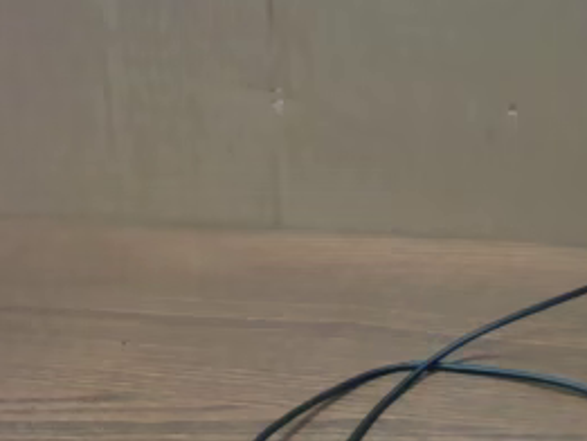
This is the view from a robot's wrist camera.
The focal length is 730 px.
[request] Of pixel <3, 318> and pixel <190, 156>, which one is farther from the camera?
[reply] pixel <190, 156>
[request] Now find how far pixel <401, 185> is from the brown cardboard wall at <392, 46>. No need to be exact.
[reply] ~5 in
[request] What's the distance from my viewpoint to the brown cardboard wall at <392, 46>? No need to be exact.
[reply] ~23 in
